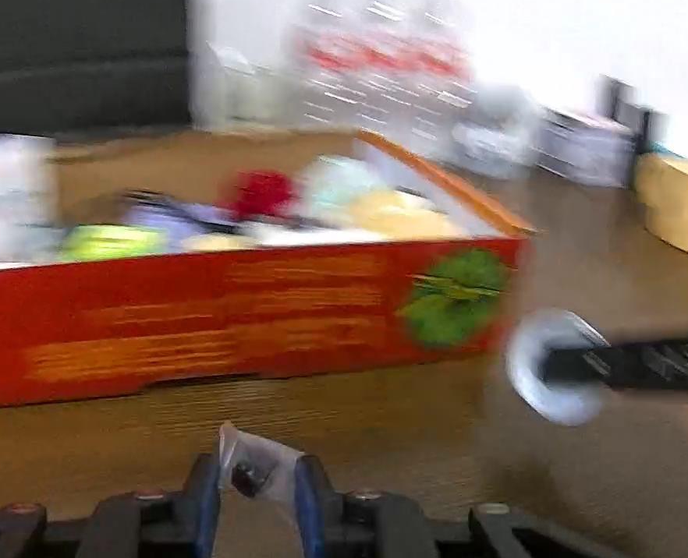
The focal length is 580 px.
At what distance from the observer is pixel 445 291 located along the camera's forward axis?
28.1cm

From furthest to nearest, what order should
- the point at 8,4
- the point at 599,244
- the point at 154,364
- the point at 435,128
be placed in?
the point at 435,128, the point at 599,244, the point at 8,4, the point at 154,364

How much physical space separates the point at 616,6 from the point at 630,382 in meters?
0.704

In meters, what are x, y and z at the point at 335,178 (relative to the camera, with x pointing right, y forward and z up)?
(-0.006, 0.416, 0.073)

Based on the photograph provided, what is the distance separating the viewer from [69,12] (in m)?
0.429

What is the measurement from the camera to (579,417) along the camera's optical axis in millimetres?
267

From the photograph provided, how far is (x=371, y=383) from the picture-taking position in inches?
10.93

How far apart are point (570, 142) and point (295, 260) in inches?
22.07

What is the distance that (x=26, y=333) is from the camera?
0.698 ft

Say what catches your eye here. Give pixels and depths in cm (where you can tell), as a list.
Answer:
- orange-red cardboard box (185, 334): 24.1 cm
- small clear plastic packet (260, 480)

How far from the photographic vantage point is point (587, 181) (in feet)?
2.314

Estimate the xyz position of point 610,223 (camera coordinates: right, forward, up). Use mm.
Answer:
(278, 561, 61)

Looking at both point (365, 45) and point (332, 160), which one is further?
point (365, 45)

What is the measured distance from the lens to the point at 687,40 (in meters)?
0.741

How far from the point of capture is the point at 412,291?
10.75 inches

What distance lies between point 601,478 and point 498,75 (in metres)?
0.512

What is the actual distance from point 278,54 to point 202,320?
1.489ft

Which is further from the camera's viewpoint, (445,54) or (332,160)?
(445,54)
